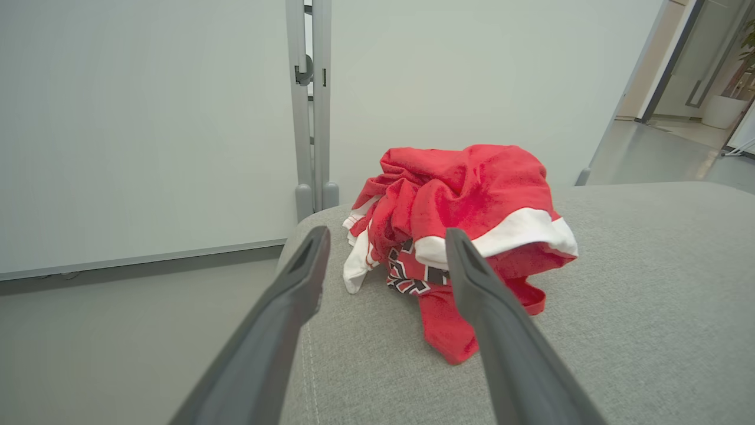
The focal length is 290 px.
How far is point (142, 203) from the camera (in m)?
0.617
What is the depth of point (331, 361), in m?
0.238
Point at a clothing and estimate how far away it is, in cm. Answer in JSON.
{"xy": [466, 200], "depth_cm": 20.7}
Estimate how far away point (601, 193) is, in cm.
48.7
